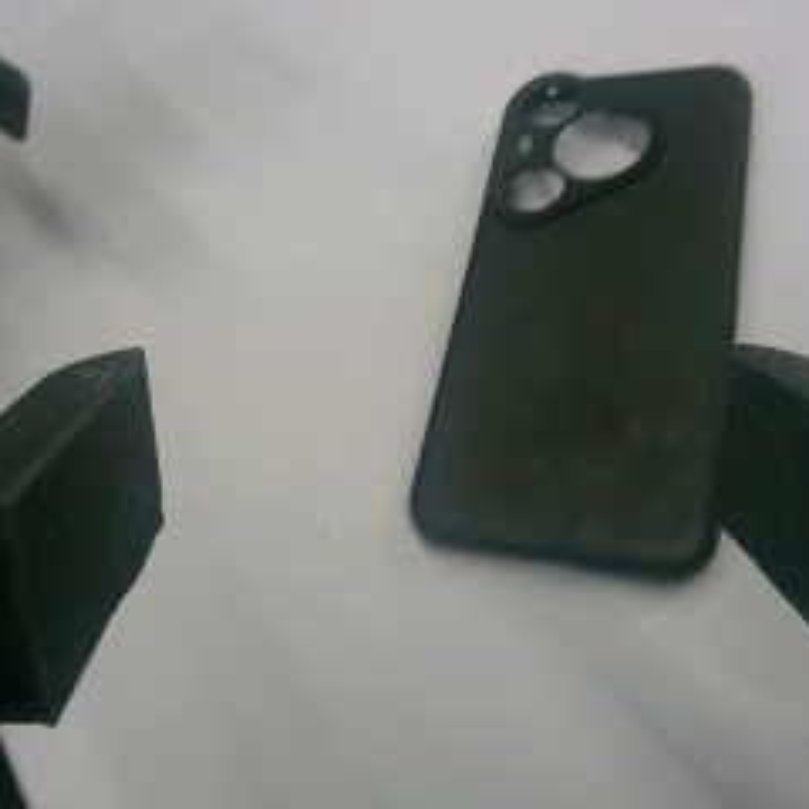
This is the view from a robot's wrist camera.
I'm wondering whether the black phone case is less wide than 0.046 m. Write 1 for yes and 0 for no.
0
